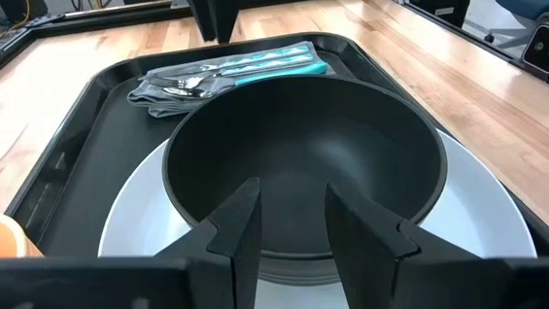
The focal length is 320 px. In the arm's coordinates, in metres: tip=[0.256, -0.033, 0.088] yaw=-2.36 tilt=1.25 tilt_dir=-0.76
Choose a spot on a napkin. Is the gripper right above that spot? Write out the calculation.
Napkin: pixel (151, 97)
Spot straight below the gripper: below the picture
Gap right in the picture ≈ -0.147 m
Gap up in the picture ≈ 0.226 m
Picture right, in the arm's axes = (cos(yaw), sin(yaw)) = (cos(-2.36), sin(-2.36)) = (-0.710, -0.704)
Picture up, in the arm's axes = (-sin(yaw), cos(yaw)) = (0.704, -0.710)
Move = gap right · picture right + gap up · picture up = -0.147 · (-0.710, -0.704) + 0.226 · (0.704, -0.710) = (0.263, -0.057) m
New position = tip + move = (0.256, -0.033) + (0.263, -0.057) = (0.519, -0.090) m
Length of the move = √(0.263² + (-0.057)²) = 0.269 m
Lined up (within 0.02 m)? 0.269 ≥ 0.02, so no
